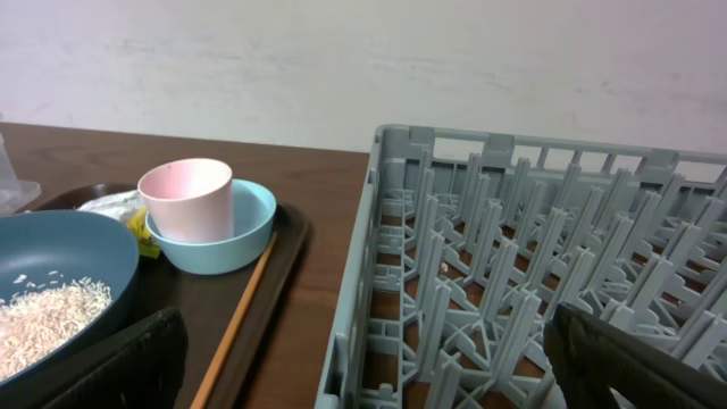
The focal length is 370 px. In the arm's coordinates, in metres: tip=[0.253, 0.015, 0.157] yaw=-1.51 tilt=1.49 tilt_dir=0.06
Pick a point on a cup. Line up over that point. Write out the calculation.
Cup: pixel (185, 188)
Spot straight below the gripper: below the image
Error right in the image ≈ -0.164 m
Error up in the image ≈ 0.244 m
Image right, in the arm's axes = (cos(yaw), sin(yaw)) = (cos(-1.51), sin(-1.51)) = (0.061, -0.998)
Image up, in the arm's axes = (-sin(yaw), cos(yaw)) = (0.998, 0.061)
Move = error right × image right + error up × image up = -0.164 × (0.061, -0.998) + 0.244 × (0.998, 0.061) = (0.234, 0.179) m
New position = tip + move = (0.253, 0.015) + (0.234, 0.179) = (0.487, 0.194) m
Length of the move = √(0.234² + 0.179²) = 0.295 m
Lined up to begin with (within 0.02 m)? 0.295 ≥ 0.02, so no
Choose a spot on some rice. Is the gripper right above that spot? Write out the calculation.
Rice: pixel (43, 317)
Spot straight below the gripper: below the image
Error right in the image ≈ -0.243 m
Error up in the image ≈ 0.137 m
Image right, in the arm's axes = (cos(yaw), sin(yaw)) = (cos(-1.51), sin(-1.51)) = (0.061, -0.998)
Image up, in the arm's axes = (-sin(yaw), cos(yaw)) = (0.998, 0.061)
Move = error right × image right + error up × image up = -0.243 × (0.061, -0.998) + 0.137 × (0.998, 0.061) = (0.122, 0.251) m
New position = tip + move = (0.253, 0.015) + (0.122, 0.251) = (0.375, 0.266) m
Length of the move = √(0.122² + 0.251²) = 0.279 m
Lined up (within 0.02 m)? 0.279 ≥ 0.02, so no
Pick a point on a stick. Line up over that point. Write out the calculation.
Stick: pixel (225, 344)
Spot straight below the gripper: below the image
Error right in the image ≈ -0.098 m
Error up in the image ≈ 0.122 m
Image right, in the arm's axes = (cos(yaw), sin(yaw)) = (cos(-1.51), sin(-1.51)) = (0.061, -0.998)
Image up, in the arm's axes = (-sin(yaw), cos(yaw)) = (0.998, 0.061)
Move = error right × image right + error up × image up = -0.098 × (0.061, -0.998) + 0.122 × (0.998, 0.061) = (0.116, 0.105) m
New position = tip + move = (0.253, 0.015) + (0.116, 0.105) = (0.369, 0.120) m
Length of the move = √(0.116² + 0.105²) = 0.156 m
Lined up to begin with (within 0.02 m)? 0.156 ≥ 0.02, so no
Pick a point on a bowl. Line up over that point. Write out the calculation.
Bowl: pixel (218, 257)
Spot straight below the gripper: below the image
Error right in the image ≈ -0.123 m
Error up in the image ≈ 0.196 m
Image right, in the arm's axes = (cos(yaw), sin(yaw)) = (cos(-1.51), sin(-1.51)) = (0.061, -0.998)
Image up, in the arm's axes = (-sin(yaw), cos(yaw)) = (0.998, 0.061)
Move = error right × image right + error up × image up = -0.123 × (0.061, -0.998) + 0.196 × (0.998, 0.061) = (0.188, 0.135) m
New position = tip + move = (0.253, 0.015) + (0.188, 0.135) = (0.441, 0.150) m
Length of the move = √(0.188² + 0.135²) = 0.231 m
Lined up to begin with (within 0.02 m)? 0.231 ≥ 0.02, so no
